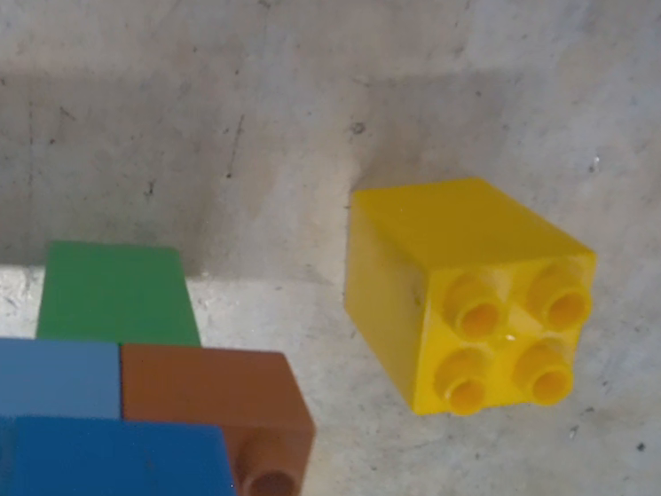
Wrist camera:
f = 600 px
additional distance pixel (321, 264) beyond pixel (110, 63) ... 4.1 centimeters
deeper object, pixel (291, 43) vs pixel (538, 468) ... pixel (538, 468)
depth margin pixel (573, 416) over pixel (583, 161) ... 4.0 centimeters
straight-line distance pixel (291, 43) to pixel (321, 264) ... 5.4 centimeters
